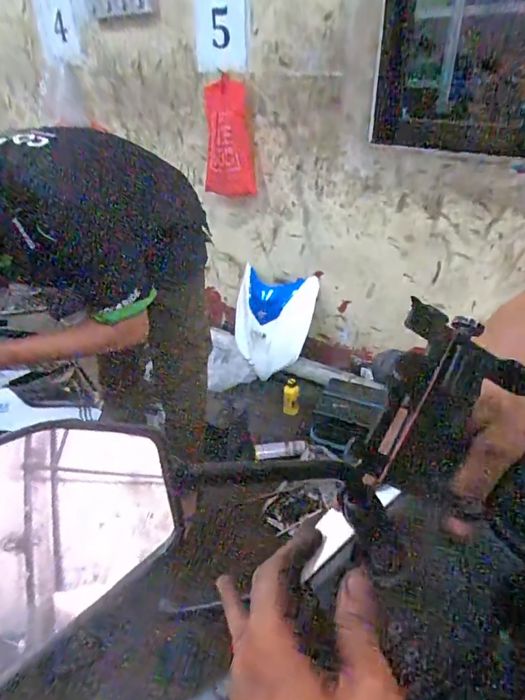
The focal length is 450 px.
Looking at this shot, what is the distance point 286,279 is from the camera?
1.862 metres

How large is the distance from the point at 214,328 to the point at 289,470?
33.23 inches

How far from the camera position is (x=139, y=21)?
1.560 metres

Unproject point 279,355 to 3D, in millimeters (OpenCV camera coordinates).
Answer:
(74, 25, 1914)

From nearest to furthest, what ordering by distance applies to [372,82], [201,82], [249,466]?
1. [372,82]
2. [249,466]
3. [201,82]

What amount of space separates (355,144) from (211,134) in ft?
1.694

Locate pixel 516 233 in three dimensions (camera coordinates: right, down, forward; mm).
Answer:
(702, -323, 1249)

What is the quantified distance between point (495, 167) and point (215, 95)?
89.9 cm

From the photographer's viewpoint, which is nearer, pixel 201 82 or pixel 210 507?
pixel 210 507

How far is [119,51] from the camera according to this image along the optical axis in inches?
67.29

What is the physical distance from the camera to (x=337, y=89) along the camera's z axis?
1417 mm

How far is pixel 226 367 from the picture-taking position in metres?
1.971

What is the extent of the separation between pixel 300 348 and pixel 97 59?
1394 mm

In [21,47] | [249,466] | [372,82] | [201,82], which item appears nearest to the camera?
[372,82]

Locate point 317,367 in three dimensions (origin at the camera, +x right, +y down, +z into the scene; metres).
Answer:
(0.230, 0.073, 1.883)

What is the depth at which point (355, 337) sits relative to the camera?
1.785 metres

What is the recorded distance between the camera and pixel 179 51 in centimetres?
161.5

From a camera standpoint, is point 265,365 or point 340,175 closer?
point 340,175

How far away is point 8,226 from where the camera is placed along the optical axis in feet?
2.958

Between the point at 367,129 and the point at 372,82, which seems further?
the point at 367,129

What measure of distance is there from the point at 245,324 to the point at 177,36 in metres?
1.078

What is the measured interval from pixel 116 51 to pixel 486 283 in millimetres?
1584

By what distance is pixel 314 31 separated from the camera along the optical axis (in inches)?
51.10
